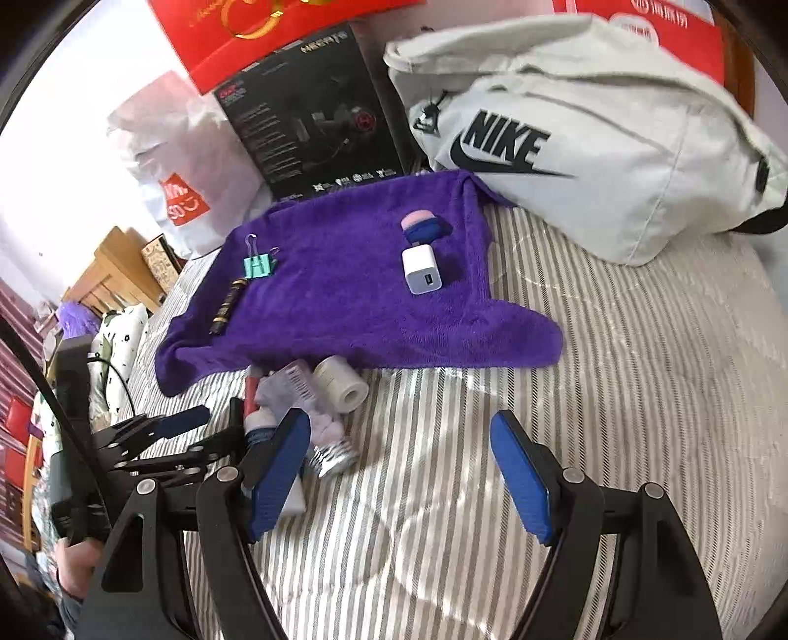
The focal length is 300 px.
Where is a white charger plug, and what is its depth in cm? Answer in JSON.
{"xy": [422, 276], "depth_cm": 23.2}
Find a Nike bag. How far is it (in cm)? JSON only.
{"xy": [584, 123], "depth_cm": 14.9}
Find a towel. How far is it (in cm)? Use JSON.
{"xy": [335, 296], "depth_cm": 27.5}
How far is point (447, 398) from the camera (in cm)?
19.9
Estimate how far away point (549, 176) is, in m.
0.20
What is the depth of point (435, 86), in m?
0.24
